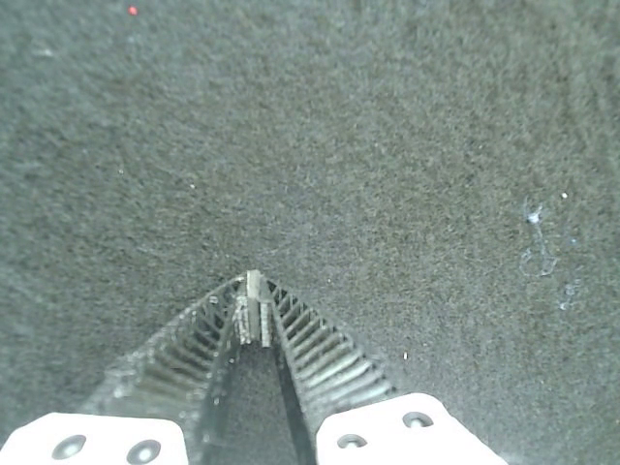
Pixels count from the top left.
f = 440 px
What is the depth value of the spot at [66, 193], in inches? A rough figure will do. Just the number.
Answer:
6
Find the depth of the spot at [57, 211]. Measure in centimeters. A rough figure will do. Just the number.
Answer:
14
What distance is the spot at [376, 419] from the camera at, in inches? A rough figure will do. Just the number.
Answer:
3
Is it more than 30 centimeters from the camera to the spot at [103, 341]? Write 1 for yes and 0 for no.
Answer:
0
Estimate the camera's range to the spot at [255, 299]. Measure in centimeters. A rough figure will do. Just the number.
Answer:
13
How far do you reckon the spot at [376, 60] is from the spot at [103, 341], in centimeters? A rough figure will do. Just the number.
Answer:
13
